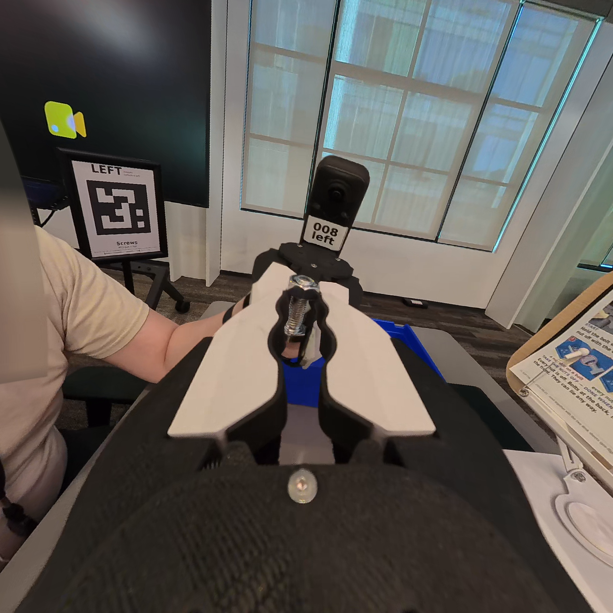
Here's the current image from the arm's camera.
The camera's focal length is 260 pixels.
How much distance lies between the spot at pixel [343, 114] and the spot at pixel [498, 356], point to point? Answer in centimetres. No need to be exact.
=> Just about 269 cm.
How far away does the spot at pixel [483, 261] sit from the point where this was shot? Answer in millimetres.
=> It's roughly 3030 mm from the lens.
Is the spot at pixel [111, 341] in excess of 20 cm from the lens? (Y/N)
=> Y
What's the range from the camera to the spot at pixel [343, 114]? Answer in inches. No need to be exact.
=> Looks like 98 in.
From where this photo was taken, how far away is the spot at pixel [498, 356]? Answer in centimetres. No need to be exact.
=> The camera is 231 cm from the spot at pixel [498, 356].
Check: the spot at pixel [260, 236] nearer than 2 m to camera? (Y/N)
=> N
